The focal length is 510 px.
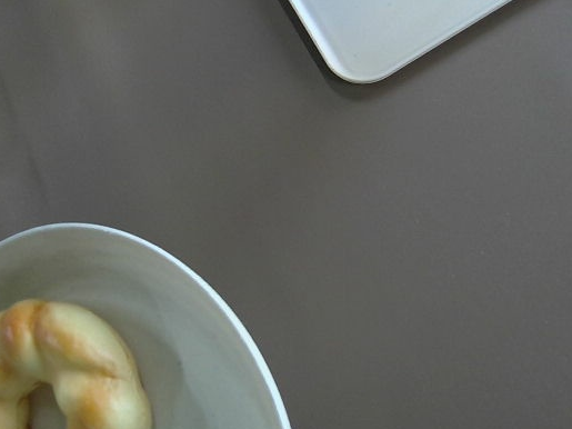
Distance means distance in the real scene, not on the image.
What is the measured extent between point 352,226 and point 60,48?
33.5 centimetres

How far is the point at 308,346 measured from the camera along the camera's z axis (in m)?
0.383

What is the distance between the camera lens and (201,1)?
45.7 cm

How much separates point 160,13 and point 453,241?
32.6 centimetres

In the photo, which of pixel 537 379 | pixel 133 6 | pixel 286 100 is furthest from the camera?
pixel 133 6

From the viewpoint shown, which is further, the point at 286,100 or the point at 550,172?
the point at 286,100

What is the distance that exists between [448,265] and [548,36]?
0.594ft

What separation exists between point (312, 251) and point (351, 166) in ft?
0.237

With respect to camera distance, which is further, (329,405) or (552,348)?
(329,405)

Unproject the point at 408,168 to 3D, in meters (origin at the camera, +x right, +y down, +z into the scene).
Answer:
(0.091, -0.034, 0.385)

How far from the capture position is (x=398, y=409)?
1.181 ft

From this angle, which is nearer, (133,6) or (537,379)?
(537,379)

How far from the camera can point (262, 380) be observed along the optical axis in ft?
0.555

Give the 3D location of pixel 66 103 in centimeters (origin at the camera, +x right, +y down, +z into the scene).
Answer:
(-20.8, -10.4, 47.9)

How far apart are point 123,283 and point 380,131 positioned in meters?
0.255

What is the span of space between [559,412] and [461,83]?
0.235 meters

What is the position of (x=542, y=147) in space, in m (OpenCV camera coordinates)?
(0.179, -0.047, 0.363)

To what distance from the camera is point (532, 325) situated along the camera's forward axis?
0.347 meters

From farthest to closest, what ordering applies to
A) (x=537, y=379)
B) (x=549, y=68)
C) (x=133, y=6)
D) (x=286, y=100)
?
(x=133, y=6) → (x=286, y=100) → (x=549, y=68) → (x=537, y=379)

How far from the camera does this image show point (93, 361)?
0.196 m

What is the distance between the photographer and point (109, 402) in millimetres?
192

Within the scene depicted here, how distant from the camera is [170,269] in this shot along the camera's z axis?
18.3cm

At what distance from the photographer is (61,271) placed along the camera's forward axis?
0.206 m
